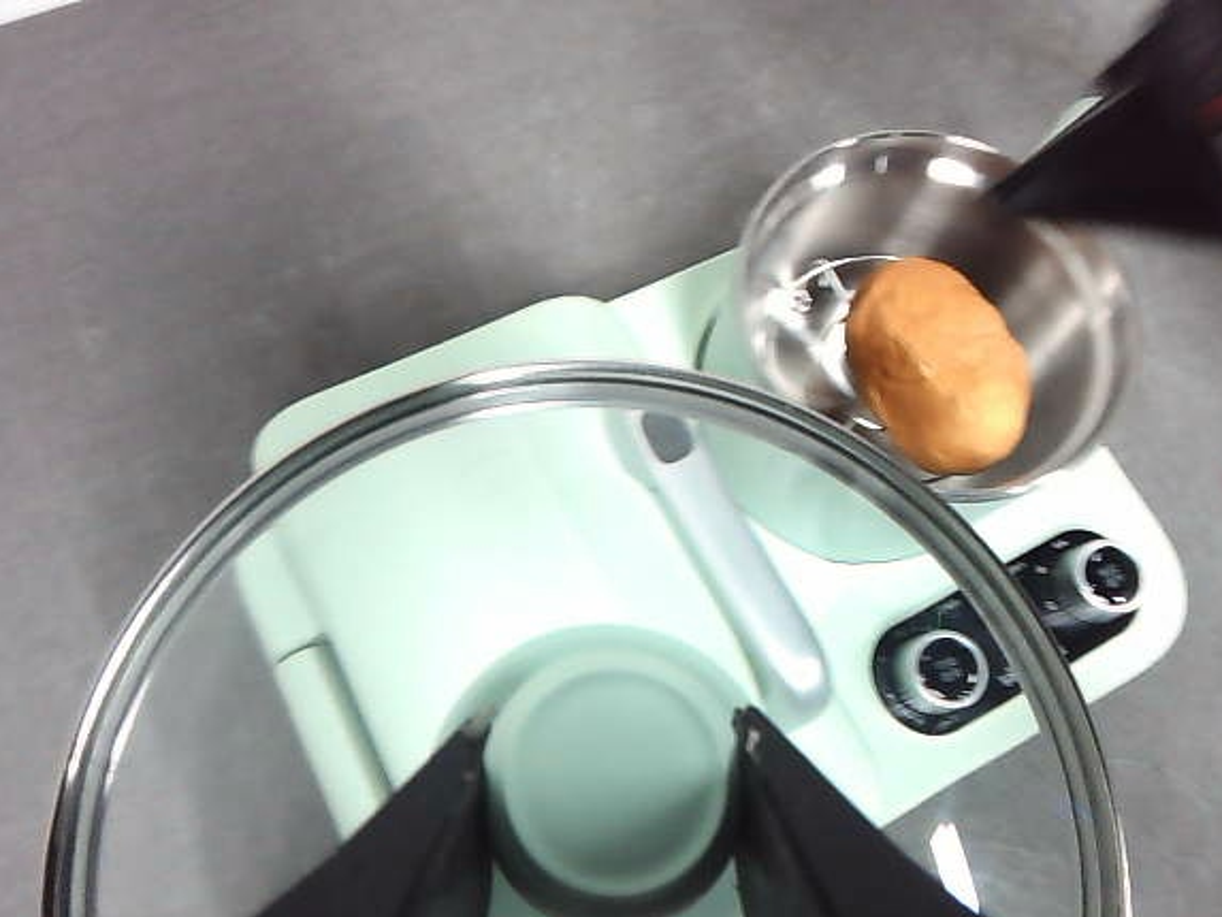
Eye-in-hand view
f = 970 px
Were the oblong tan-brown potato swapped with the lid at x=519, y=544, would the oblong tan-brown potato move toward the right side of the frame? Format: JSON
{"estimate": "no"}

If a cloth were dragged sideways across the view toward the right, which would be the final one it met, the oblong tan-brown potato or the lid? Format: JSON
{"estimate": "the oblong tan-brown potato"}

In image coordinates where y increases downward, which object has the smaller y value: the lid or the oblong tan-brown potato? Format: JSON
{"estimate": "the oblong tan-brown potato"}

